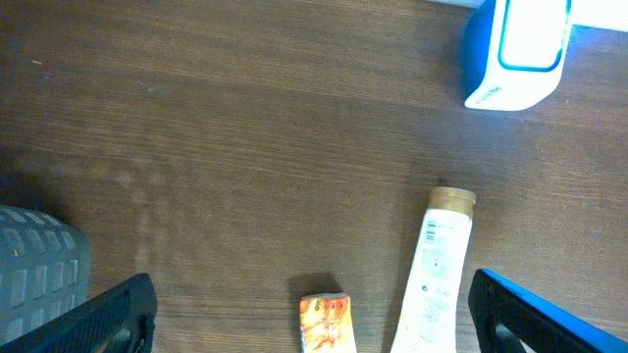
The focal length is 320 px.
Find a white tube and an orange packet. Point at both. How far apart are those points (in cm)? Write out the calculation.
White tube: pixel (426, 328), depth ≈ 33.8 cm
Orange packet: pixel (328, 337), depth ≈ 32.6 cm
Offset in the image plane ≈ 10.5 cm
Depth offset = 33.8 - 32.6 = 1.2 cm
Straight-line distance = sqrt(offset in the image plane^2 + depth offset^2) = sqrt(10.5^2 + 1.2^2) = 10.6 cm
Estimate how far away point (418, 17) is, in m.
0.418
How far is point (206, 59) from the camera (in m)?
0.382
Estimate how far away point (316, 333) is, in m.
0.327
